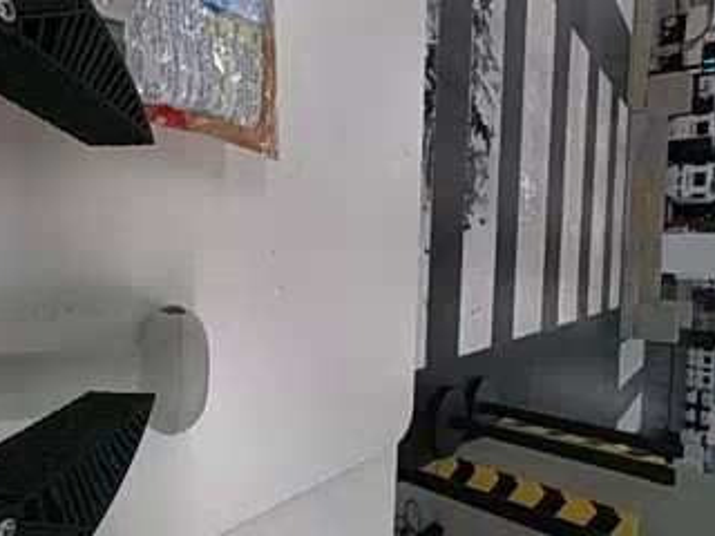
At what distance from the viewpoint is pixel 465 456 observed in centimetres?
232.2

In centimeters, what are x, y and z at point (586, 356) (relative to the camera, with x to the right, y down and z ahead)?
(208.2, 80.7, 455.4)

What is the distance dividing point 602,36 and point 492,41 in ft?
8.393

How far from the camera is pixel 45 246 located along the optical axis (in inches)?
9.89

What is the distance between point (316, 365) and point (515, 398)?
9.631 feet

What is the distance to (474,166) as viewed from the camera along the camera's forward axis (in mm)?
2454

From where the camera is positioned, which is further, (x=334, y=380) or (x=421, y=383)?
(x=421, y=383)

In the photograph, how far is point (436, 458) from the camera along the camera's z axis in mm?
2277

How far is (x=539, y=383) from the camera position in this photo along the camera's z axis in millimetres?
3465

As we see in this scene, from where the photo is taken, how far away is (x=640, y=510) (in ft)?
6.405

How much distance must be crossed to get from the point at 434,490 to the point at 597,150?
3991mm

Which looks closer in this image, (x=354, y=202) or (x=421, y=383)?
(x=354, y=202)

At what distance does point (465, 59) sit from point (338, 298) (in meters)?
2.193

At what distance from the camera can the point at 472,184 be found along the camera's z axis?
244.7cm

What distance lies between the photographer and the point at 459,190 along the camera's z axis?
2330mm

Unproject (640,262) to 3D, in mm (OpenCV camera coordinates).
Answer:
(3519, -70, 6261)

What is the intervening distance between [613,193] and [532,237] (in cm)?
248.1

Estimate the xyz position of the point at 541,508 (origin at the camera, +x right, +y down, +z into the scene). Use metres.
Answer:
(0.735, 0.965, 1.986)

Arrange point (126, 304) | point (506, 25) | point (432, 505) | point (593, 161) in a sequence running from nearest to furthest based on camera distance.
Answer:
point (126, 304) < point (432, 505) < point (506, 25) < point (593, 161)

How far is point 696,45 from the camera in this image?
216.90 inches

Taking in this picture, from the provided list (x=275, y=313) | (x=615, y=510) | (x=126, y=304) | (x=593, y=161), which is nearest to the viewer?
(x=126, y=304)

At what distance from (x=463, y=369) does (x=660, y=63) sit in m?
5.340

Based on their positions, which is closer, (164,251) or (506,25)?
(164,251)
